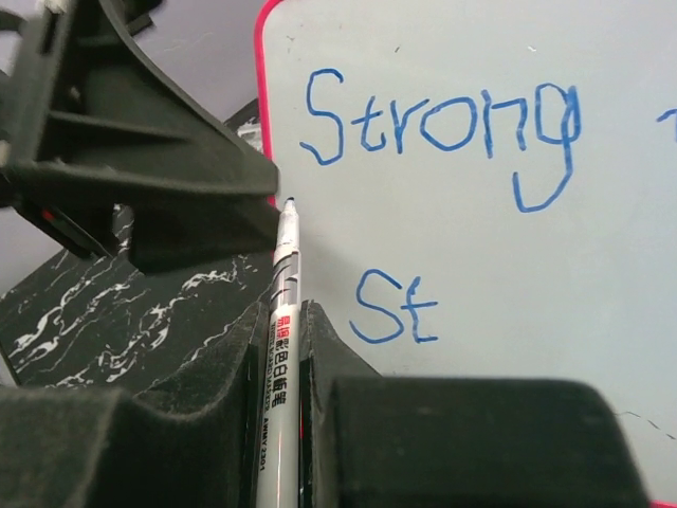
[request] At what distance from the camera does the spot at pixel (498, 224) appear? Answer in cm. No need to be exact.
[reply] 25cm
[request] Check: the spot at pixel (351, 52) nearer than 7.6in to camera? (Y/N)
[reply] N
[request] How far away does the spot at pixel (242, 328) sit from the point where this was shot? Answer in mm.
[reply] 118mm
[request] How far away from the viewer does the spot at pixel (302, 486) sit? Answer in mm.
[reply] 94mm
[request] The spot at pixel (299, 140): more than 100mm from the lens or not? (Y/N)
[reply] Y
